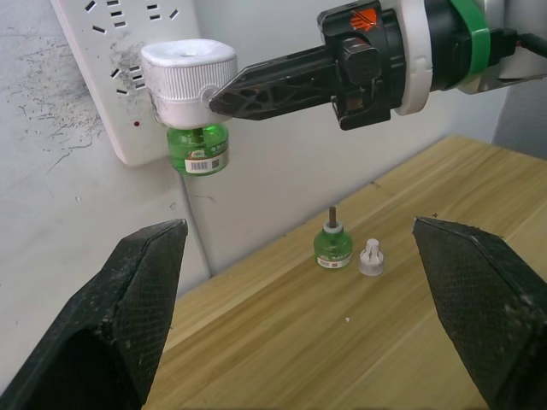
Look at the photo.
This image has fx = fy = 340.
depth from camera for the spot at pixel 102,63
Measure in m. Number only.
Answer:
0.230
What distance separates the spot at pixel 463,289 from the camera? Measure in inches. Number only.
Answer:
3.0
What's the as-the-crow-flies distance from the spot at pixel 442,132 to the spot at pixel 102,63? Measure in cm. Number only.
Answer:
64.1
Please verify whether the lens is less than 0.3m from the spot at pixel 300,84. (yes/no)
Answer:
yes
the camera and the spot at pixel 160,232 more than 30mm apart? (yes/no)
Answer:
yes
